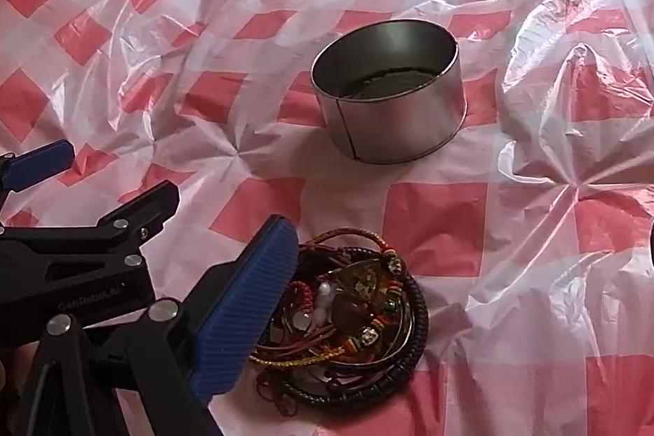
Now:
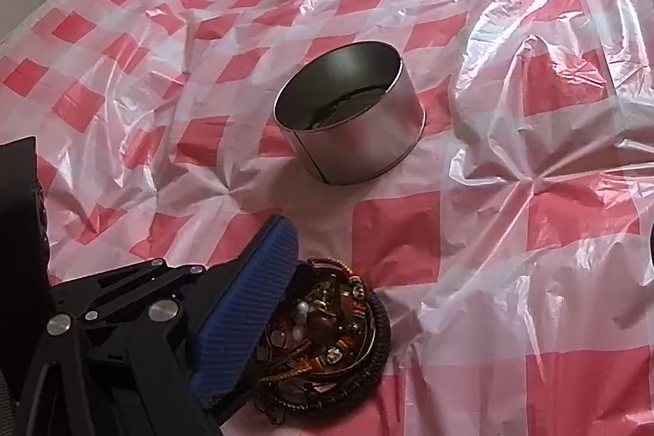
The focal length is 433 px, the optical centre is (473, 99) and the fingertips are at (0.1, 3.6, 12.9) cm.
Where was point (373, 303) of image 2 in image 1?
[413, 292]
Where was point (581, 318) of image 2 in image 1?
[641, 323]
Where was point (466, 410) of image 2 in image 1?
[521, 411]
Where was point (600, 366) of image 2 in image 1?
[653, 372]
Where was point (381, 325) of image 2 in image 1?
[421, 316]
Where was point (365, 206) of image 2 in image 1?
[402, 189]
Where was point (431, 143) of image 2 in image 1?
[474, 134]
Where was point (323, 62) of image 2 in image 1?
[367, 34]
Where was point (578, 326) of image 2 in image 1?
[638, 331]
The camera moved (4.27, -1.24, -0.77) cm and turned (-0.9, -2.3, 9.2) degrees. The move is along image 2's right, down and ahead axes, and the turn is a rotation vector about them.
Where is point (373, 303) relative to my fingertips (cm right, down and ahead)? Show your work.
Same point in image 1: (413, 292)
Lens distortion: too large to triangulate
Depth by eye ~ 18.5 cm
Right of the camera ~ -4.7 cm
Down from the camera ~ 9.7 cm
Offset = (right, down, depth) - fingertips = (-4.7, 9.7, 18.5) - (0.1, 3.6, 12.9) = (-4.8, 6.1, 5.6) cm
Would the fingertips close on that exact spot? no
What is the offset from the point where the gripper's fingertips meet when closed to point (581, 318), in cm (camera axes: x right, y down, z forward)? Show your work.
Same point in image 1: (641, 323)
Lens distortion: too large to triangulate
Depth by eye ~ 15.6 cm
Right of the camera ~ 4.4 cm
Down from the camera ~ 8.9 cm
Offset = (right, down, depth) - fingertips = (4.4, 8.9, 15.6) - (0.1, 3.6, 12.9) = (4.3, 5.3, 2.7) cm
Would the fingertips close on that exact spot? no
